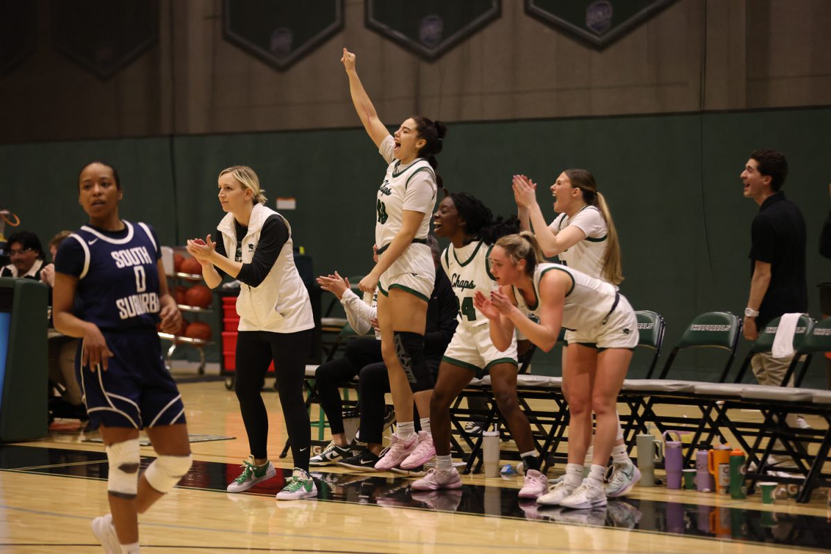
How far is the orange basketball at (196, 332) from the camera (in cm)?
2425.0
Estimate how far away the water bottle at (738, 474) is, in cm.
1078.1
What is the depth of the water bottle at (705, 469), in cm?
1113.3
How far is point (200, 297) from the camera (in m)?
24.422
